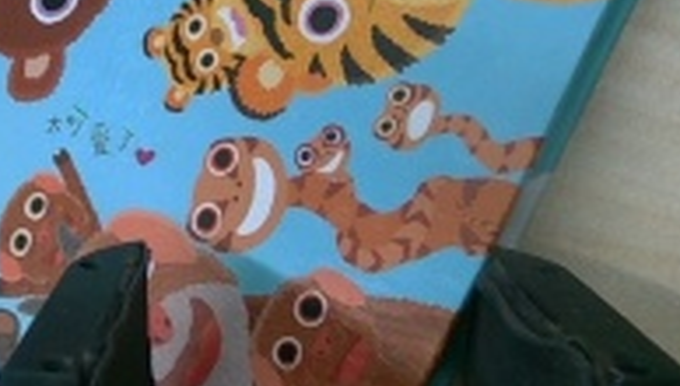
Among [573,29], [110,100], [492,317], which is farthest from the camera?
[110,100]

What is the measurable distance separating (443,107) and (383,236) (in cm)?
2.0

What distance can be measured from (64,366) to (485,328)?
45 millimetres

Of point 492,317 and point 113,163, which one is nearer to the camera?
point 492,317

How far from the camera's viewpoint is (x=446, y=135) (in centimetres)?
11.0

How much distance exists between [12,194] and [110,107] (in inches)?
0.94

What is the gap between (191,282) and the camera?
0.12m

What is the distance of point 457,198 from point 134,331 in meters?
0.05

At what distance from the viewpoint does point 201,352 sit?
0.11 metres

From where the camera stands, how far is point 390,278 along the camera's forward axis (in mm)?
107

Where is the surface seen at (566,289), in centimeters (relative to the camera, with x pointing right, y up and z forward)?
(2.3, -1.0, 8.3)

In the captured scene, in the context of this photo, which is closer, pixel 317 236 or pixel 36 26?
pixel 317 236

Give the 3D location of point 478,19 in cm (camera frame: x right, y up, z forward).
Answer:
(1.9, 2.4, 11.4)

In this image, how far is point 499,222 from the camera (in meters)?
0.11

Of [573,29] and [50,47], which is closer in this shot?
[573,29]

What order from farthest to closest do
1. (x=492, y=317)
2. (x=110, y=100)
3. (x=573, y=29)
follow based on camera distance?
(x=110, y=100) → (x=573, y=29) → (x=492, y=317)

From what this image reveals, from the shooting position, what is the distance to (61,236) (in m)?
0.12

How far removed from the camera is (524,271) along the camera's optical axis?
0.283 feet

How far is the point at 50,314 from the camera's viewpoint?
0.08m

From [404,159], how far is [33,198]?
2.56 inches

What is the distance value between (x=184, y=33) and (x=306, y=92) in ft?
0.08

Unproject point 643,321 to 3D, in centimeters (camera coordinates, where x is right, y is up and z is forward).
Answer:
(4.0, -1.7, 10.7)

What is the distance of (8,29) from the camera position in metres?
0.14
